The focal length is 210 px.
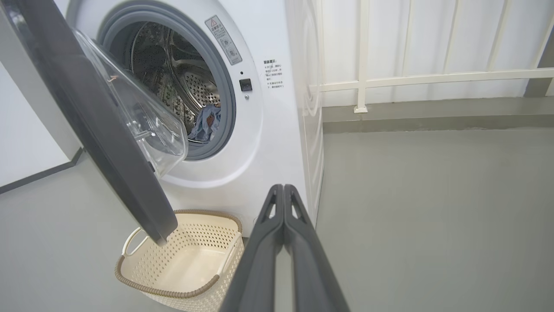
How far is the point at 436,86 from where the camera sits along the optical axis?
45.11 inches

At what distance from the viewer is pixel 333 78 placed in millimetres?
1155

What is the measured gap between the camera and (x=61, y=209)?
0.97 m

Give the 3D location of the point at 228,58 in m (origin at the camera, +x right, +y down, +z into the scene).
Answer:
(-0.086, -0.175, 0.380)

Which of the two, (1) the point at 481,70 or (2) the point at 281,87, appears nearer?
(2) the point at 281,87

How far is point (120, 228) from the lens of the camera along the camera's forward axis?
784 mm

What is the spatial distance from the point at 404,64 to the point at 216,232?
1165mm

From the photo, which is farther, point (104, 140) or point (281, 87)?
point (281, 87)

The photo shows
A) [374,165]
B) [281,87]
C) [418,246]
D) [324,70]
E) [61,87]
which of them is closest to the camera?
[61,87]

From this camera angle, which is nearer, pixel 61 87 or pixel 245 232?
pixel 61 87

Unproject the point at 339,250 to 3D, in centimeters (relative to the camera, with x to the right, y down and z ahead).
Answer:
(17.0, 25.4, 56.5)

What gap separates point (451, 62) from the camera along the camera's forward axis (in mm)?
1031

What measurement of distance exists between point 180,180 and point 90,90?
1.414ft

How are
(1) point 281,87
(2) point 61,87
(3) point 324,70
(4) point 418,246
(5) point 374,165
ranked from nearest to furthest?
(2) point 61,87
(1) point 281,87
(4) point 418,246
(5) point 374,165
(3) point 324,70

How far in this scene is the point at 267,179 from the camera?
485 millimetres

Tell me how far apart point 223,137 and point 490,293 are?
65.3cm

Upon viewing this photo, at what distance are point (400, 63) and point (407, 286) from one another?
105.3cm

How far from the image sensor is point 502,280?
1.396ft

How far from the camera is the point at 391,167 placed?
852 millimetres

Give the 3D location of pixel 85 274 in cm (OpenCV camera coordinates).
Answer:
(-58.8, 36.5, 62.3)

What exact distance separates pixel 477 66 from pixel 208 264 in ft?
4.85

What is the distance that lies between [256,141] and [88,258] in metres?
0.73

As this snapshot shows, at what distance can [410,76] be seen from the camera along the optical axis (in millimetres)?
1103
